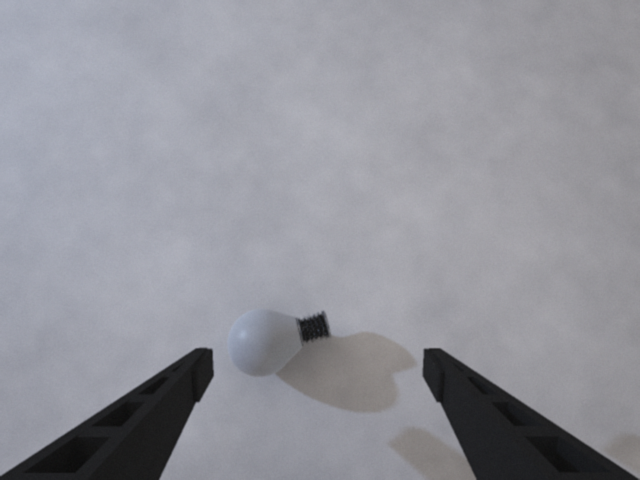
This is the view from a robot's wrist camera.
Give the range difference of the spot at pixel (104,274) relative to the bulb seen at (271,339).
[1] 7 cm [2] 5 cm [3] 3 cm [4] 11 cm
[3] 3 cm
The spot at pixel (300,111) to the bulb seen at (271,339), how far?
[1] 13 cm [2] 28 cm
[1] 13 cm
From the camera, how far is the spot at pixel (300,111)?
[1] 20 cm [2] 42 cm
[1] 20 cm
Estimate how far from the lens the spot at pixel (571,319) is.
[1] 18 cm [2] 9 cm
[1] 18 cm
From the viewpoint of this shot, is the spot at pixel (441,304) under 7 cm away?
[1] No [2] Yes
[1] No
